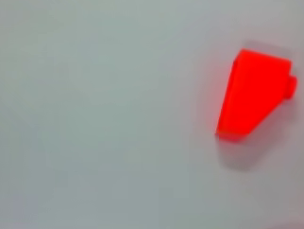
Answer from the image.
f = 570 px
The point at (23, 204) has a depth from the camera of two hundred eleven millimetres.
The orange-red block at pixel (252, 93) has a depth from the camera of two hundred eleven millimetres.
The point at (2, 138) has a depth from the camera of two hundred sixteen millimetres.
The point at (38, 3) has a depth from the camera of two hundred twenty-eight millimetres.
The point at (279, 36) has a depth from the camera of two hundred thirty millimetres.
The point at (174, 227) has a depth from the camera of two hundred thirteen millimetres.
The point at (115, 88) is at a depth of two hundred twenty-two millimetres.
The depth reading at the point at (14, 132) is two hundred sixteen millimetres.
